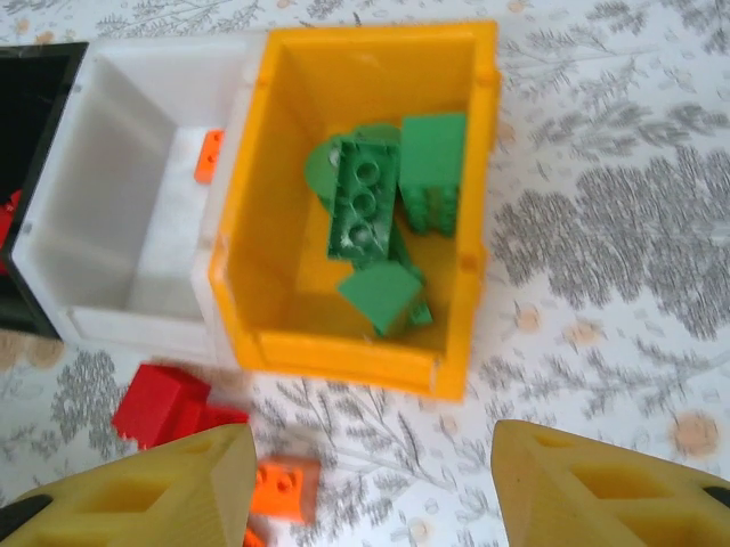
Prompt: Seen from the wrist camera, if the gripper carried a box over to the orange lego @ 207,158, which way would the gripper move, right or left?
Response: left

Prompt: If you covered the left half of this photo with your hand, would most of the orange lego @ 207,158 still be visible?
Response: no

